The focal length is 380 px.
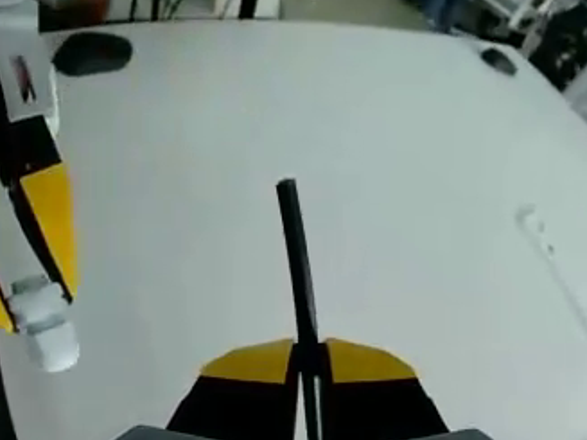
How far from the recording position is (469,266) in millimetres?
376

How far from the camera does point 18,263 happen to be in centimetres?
24.5

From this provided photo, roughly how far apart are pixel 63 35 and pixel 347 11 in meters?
2.45

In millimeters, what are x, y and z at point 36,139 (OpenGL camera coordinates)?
(-99, 27, -120)

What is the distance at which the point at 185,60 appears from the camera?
43.9 cm

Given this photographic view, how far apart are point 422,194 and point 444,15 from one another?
300.2cm

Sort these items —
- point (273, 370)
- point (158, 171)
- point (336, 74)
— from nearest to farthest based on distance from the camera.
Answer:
point (273, 370), point (158, 171), point (336, 74)

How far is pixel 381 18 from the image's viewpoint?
2.50 metres

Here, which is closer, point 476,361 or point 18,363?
point 18,363

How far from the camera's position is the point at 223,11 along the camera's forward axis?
70.67 inches

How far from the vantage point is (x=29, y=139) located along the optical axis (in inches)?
4.62

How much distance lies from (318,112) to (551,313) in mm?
382

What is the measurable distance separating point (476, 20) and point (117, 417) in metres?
3.23

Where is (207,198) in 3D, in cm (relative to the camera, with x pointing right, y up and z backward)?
(-7.7, 1.8, -33.5)

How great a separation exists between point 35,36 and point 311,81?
40.1 cm

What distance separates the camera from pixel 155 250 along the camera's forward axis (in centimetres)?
29.4

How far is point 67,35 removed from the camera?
402 millimetres

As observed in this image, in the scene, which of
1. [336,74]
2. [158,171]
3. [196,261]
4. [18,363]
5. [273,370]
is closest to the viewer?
[273,370]

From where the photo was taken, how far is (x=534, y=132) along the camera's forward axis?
616mm

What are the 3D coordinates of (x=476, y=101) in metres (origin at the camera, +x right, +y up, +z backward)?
(0.330, 0.202, -0.602)

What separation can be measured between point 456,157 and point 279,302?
330 millimetres

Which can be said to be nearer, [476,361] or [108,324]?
[108,324]

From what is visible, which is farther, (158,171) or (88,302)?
(158,171)
